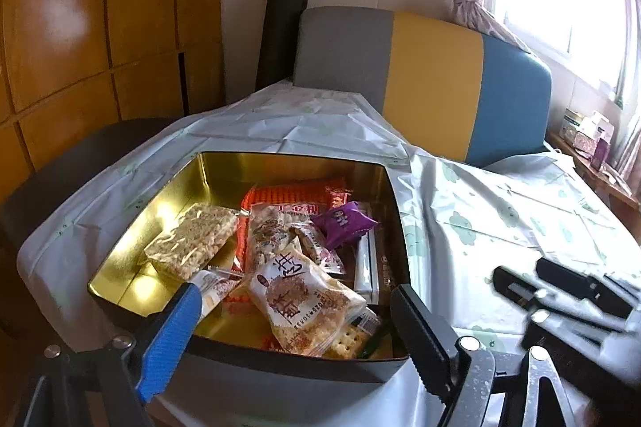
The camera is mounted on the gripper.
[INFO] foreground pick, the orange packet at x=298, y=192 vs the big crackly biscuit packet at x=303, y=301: The big crackly biscuit packet.
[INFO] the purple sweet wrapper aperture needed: 48 millimetres.
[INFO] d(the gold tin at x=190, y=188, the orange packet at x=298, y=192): 156 millimetres.
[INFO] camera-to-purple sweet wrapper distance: 268 millimetres.
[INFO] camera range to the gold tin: 376 millimetres.
